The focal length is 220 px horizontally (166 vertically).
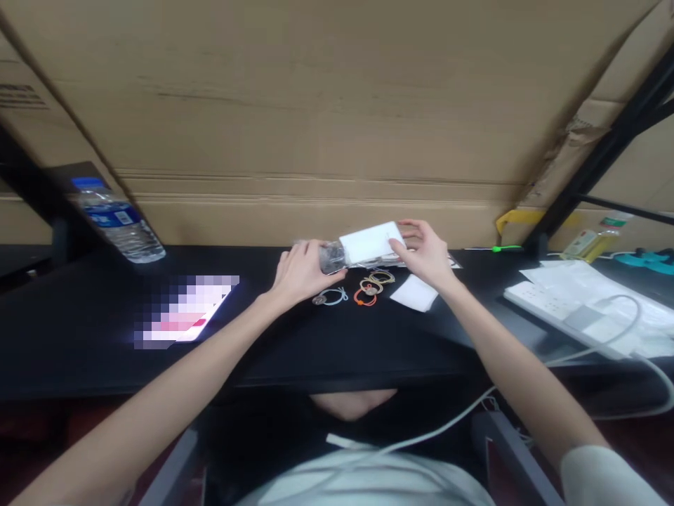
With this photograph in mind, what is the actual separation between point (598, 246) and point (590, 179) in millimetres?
248

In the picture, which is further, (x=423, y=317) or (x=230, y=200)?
(x=230, y=200)

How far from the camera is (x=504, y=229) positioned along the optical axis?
0.541 metres

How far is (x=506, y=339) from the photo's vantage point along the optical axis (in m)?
0.252

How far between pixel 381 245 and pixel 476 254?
1.309ft

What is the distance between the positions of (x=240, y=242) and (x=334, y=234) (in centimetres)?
25.0

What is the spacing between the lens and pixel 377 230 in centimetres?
37.3

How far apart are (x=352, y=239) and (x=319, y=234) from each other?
19.3cm

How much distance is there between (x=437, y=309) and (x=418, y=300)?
0.120 ft

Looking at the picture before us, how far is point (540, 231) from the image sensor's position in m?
0.521

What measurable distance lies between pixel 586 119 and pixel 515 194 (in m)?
0.208

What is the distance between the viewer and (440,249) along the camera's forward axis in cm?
31.1

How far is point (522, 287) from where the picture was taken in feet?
1.286

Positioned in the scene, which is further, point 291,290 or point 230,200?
point 230,200

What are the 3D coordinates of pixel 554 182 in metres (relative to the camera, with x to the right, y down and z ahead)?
(0.497, -0.212, 0.422)

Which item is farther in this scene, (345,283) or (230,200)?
(230,200)

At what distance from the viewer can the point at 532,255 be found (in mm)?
529

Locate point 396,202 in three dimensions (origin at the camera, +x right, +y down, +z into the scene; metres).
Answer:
(0.146, -0.162, 0.508)

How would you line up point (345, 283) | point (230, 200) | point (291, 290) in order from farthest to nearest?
point (230, 200)
point (345, 283)
point (291, 290)

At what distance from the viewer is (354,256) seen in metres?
0.392

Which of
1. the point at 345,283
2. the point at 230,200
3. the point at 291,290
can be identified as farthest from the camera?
the point at 230,200

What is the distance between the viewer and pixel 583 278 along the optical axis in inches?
16.42

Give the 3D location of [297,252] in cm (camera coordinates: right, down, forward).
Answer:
(-6.5, -0.3, 38.2)
